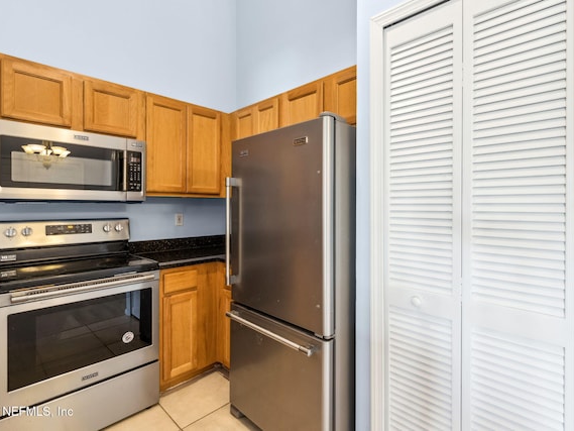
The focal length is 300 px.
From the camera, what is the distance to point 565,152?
87cm

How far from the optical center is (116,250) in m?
2.28

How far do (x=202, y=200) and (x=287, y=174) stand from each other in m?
1.55

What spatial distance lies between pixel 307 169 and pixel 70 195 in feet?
4.81

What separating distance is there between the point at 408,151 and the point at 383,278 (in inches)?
21.1

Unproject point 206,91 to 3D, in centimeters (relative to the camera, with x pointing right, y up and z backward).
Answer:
(-75, 115, -279)

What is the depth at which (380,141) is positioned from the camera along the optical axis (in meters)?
1.29

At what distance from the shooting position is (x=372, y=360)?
52.3 inches

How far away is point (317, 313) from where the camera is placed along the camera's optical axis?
1404 millimetres

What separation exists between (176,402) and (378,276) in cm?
171

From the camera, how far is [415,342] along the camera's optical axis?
120 cm

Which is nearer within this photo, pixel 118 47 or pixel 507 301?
pixel 507 301

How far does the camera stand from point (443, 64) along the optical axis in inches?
43.7

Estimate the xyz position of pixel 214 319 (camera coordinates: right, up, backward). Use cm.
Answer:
(-57, -81, -234)

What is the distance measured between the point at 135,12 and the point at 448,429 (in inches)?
128

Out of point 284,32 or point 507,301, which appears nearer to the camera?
point 507,301

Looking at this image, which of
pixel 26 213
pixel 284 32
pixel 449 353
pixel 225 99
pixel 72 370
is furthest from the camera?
pixel 225 99

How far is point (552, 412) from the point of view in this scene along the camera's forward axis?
91 cm

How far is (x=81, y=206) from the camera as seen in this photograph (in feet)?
7.08

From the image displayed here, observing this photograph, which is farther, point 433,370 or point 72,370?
point 72,370

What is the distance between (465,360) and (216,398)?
1.71m

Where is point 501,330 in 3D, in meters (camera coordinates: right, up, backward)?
(0.71, -0.38, -1.00)

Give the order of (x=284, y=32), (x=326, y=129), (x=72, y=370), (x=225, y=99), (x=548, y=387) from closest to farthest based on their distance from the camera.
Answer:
1. (x=548, y=387)
2. (x=326, y=129)
3. (x=72, y=370)
4. (x=284, y=32)
5. (x=225, y=99)
